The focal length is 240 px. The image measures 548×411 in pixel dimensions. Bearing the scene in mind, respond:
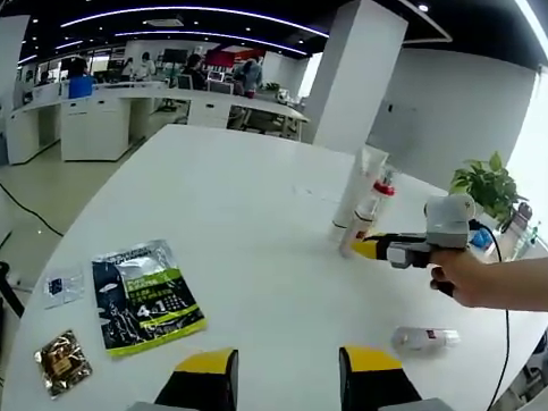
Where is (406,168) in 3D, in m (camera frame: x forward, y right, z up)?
(2.824, 1.742, 0.543)

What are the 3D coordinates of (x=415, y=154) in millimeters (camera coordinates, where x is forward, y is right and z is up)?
(2686, 1813, 718)

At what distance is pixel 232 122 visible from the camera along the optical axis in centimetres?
325.8

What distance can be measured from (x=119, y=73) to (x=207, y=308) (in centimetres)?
603.2

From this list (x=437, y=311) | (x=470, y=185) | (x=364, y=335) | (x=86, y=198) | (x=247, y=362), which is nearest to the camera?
(x=247, y=362)

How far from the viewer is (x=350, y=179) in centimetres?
39.4

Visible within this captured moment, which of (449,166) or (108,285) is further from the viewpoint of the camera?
(449,166)

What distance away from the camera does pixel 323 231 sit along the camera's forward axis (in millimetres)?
455

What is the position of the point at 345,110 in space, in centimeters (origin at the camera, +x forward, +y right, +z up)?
(257.1, 81.0, 113.0)

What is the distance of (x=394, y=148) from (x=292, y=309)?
3.395 metres

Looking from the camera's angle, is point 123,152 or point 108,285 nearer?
point 108,285

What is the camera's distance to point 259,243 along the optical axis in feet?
1.230

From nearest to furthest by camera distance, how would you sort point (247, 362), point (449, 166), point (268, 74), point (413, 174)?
point (247, 362) → point (449, 166) → point (413, 174) → point (268, 74)

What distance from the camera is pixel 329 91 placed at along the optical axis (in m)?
2.455

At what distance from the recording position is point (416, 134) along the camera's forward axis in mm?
2676

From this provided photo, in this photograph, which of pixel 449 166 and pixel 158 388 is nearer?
pixel 158 388

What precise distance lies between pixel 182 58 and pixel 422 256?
5749 millimetres

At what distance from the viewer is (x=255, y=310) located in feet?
0.852

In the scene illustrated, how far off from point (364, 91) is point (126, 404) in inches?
119.29

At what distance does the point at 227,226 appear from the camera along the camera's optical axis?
39.3cm

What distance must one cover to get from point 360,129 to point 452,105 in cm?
126.8

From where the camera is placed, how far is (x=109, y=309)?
20.0 cm

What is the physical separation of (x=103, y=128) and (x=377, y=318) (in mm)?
2692
